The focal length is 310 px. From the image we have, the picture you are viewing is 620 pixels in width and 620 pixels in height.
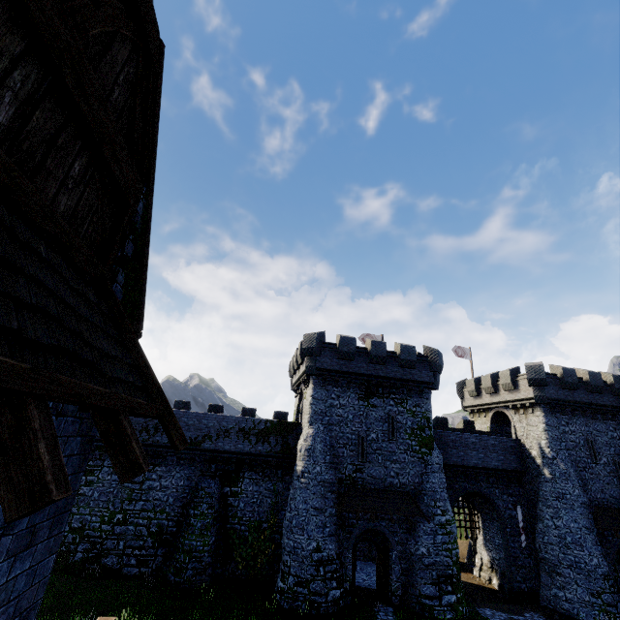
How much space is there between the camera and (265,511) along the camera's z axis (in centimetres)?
2283

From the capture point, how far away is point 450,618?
1873 centimetres

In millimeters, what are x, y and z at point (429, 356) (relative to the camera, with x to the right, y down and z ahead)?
(9902, 3889, 25656)

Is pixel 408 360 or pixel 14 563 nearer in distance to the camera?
pixel 14 563

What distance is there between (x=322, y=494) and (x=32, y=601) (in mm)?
20178

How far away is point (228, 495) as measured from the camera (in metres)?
22.8

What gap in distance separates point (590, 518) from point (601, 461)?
4.94m

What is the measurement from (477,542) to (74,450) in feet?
118

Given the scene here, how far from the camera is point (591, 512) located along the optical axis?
76.5 feet

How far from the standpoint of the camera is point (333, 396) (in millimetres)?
23656

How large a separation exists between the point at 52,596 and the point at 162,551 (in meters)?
5.82

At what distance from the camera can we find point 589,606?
2053 centimetres

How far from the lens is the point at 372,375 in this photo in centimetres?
2430

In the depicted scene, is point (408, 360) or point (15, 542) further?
point (408, 360)

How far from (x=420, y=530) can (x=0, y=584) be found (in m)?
24.4

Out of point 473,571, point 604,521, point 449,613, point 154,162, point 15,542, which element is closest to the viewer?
point 15,542

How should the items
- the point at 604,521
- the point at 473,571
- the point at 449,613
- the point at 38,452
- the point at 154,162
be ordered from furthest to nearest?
the point at 473,571 > the point at 604,521 > the point at 449,613 > the point at 154,162 > the point at 38,452

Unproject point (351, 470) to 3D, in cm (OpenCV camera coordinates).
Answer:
(292, 1136, 2197)

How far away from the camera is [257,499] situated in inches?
906

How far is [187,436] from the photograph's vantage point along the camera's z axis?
76.5 ft

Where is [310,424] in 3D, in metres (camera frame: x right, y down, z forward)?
(0.04, 8.41, 22.70)

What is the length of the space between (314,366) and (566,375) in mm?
22006

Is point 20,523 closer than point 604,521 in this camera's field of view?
Yes
